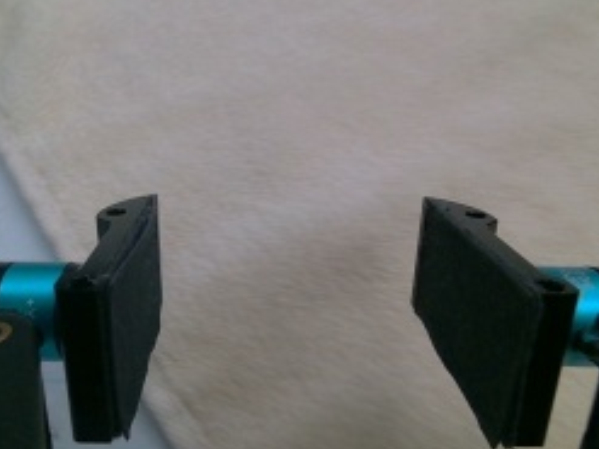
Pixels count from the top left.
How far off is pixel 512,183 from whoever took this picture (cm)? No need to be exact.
roughly 16 cm

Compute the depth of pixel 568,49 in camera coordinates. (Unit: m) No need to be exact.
roughly 0.20 m

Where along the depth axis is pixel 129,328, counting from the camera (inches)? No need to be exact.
roughly 3 in

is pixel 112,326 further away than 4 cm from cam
yes

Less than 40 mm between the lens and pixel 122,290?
no

